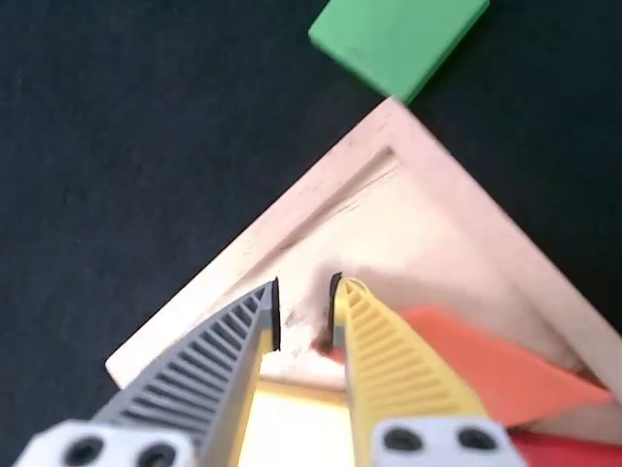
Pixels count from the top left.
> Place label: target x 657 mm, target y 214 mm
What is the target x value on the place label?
The target x value is 657 mm.
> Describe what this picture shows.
A gripper with two ridged fingers is held over a pale wooden tray with colourful pieces in it, on a black surface with a green block nearby.
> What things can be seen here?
A pale wooden tray, a green block, orange, yellow and red pieces, and two gripper fingers.
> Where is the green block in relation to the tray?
The green block is next to a corner of the tray, outside it.
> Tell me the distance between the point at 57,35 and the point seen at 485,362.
6.5in.
